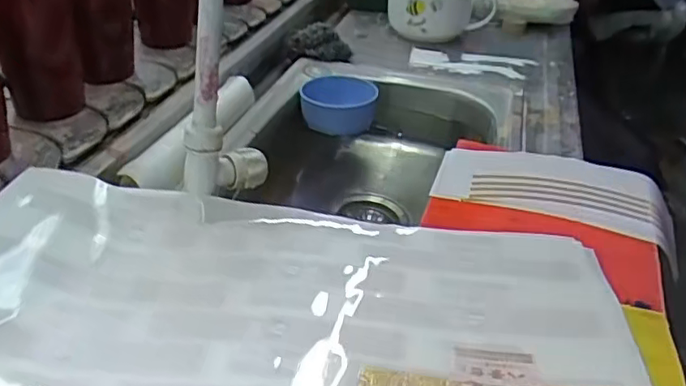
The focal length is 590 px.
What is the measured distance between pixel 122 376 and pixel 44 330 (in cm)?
7.6

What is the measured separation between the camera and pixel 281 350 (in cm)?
43.1

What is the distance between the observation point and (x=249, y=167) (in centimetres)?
57.4

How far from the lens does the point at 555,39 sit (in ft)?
3.925

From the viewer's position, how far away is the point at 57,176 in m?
0.549

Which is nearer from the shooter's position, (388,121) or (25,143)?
(25,143)

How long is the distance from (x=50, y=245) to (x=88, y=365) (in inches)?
4.88

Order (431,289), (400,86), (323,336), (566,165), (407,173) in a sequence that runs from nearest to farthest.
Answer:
(323,336) < (431,289) < (566,165) < (407,173) < (400,86)

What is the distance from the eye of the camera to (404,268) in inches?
20.17

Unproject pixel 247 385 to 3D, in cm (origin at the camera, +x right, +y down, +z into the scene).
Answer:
(-6.5, 13.1, 40.3)

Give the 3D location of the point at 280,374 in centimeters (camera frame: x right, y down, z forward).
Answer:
(-4.4, 12.6, 41.1)

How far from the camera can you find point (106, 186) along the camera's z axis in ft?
1.822

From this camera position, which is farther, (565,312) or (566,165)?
(566,165)

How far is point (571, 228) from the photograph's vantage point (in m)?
0.581

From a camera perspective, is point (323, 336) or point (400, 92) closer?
point (323, 336)

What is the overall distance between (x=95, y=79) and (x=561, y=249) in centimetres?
62.2

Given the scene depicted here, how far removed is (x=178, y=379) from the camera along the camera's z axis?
0.408 meters

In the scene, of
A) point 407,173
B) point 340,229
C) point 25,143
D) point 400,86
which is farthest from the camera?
point 400,86

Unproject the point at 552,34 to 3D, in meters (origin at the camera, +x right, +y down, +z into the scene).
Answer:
(0.424, -0.321, 1.201)

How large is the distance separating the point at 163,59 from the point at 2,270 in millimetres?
456

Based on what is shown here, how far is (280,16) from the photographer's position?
41.90 inches

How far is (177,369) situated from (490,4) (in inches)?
37.16

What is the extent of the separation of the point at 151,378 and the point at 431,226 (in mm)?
282
